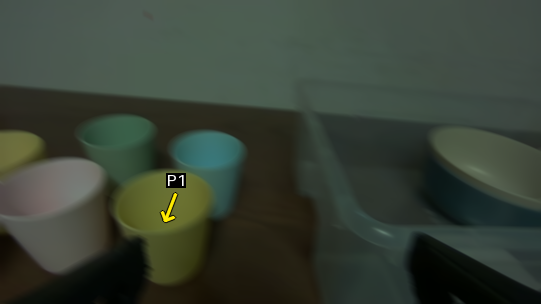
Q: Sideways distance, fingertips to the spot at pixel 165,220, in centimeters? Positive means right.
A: -10.7
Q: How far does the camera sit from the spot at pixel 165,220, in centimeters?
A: 27.6
